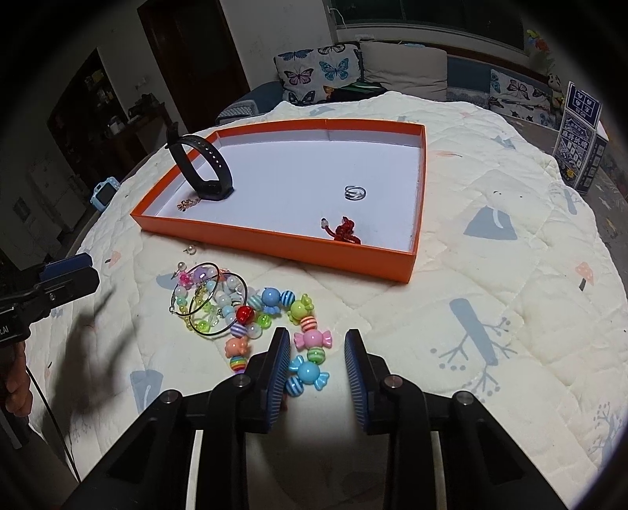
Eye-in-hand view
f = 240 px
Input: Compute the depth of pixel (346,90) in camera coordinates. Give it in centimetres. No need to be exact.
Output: Approx. 115 cm
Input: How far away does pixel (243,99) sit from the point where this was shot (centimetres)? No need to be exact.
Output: Approx. 120 cm
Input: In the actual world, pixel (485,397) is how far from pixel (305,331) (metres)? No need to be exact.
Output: Approx. 0.11 m
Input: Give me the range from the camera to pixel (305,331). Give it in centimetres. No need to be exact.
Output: Approx. 13 cm
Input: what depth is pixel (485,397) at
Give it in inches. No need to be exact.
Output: Approx. 3 in
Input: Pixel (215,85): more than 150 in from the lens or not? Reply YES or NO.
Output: NO
